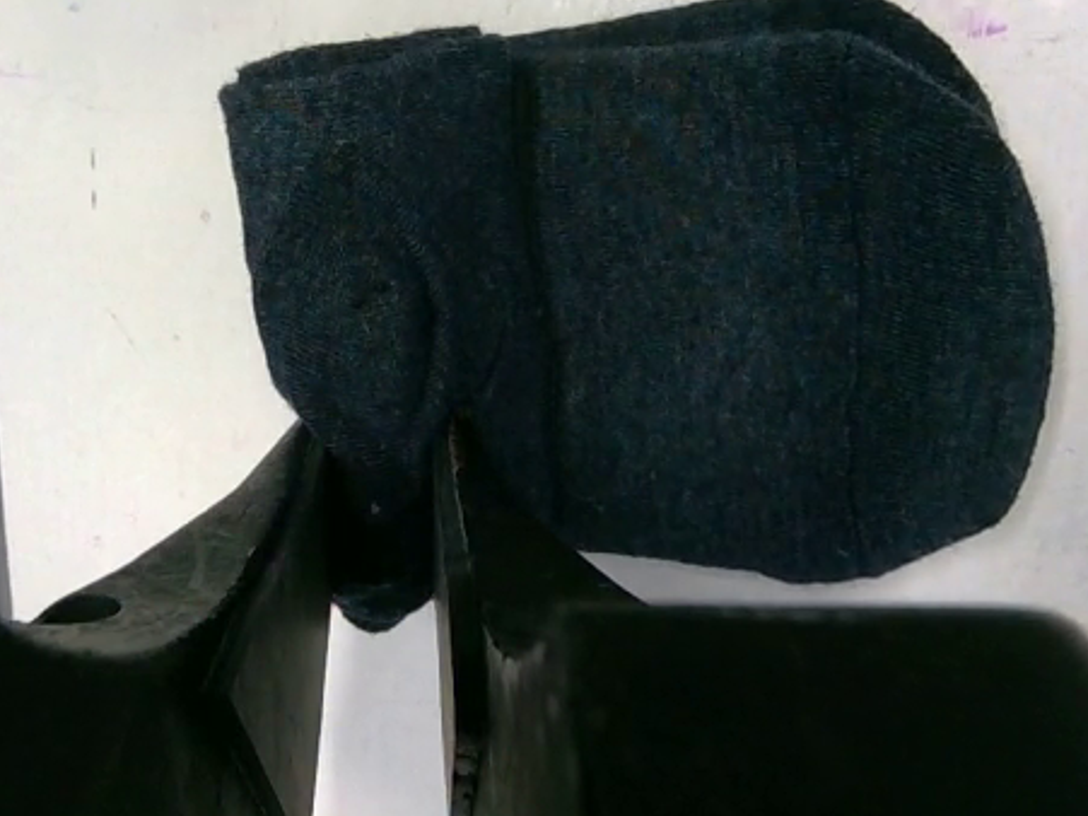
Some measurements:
> What's the actual width across the dark navy fabric sock at (708, 254)?
around 0.100 meters
> What's the distance from my viewpoint to the dark navy fabric sock at (708, 254)?
around 0.132 meters
